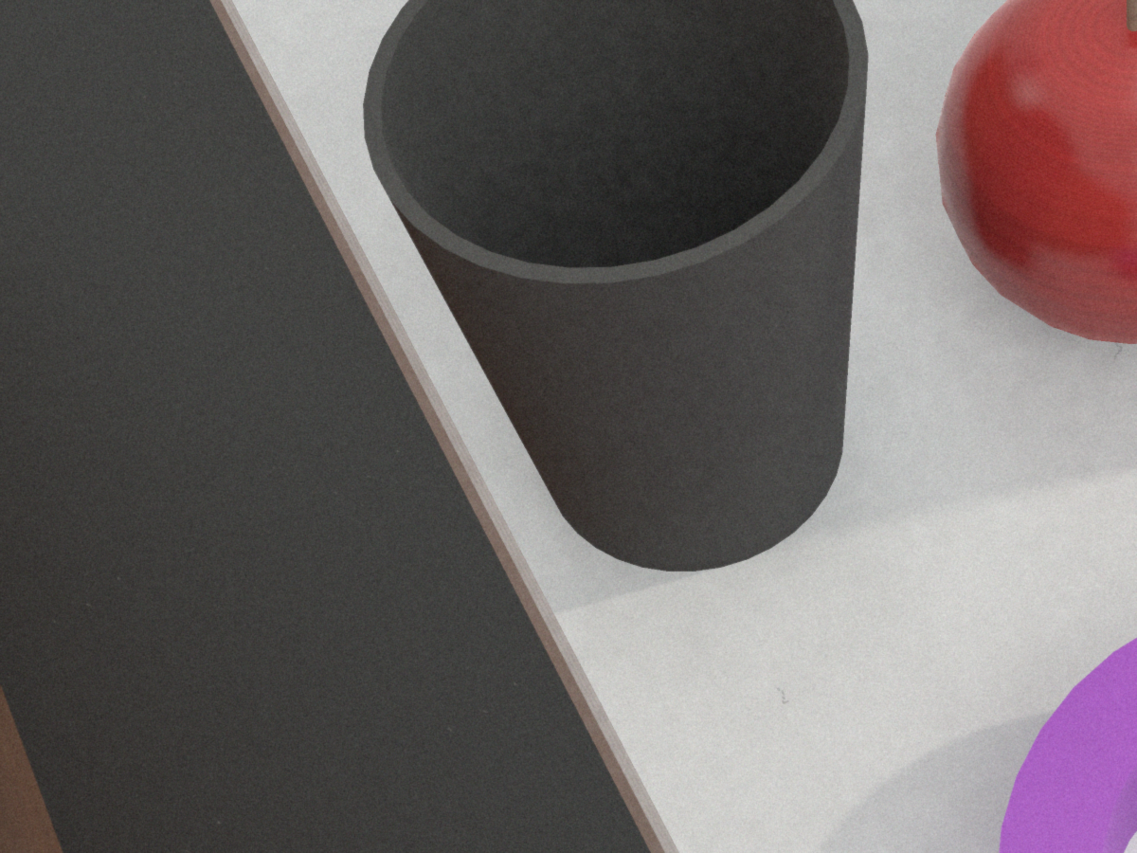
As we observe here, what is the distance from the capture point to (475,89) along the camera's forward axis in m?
0.491

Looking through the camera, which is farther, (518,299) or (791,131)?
(791,131)

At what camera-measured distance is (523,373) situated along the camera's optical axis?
0.470 meters

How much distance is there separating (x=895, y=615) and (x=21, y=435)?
1233 millimetres

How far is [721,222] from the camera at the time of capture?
529 millimetres

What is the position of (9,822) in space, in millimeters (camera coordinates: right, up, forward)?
(-267, -189, 1364)

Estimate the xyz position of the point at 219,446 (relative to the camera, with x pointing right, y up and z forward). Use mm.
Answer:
(-202, -12, 1656)

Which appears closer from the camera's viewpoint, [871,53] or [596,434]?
[596,434]

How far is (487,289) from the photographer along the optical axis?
0.446 metres

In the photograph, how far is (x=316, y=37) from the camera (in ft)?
2.020

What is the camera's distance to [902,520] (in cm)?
52.3

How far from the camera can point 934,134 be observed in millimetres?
573

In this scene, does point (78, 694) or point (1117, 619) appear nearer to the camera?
point (1117, 619)

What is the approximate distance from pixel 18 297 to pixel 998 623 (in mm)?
1309

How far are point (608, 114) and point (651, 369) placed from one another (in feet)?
0.234

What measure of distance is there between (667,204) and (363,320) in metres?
1.172

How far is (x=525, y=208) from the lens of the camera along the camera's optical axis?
0.515 m

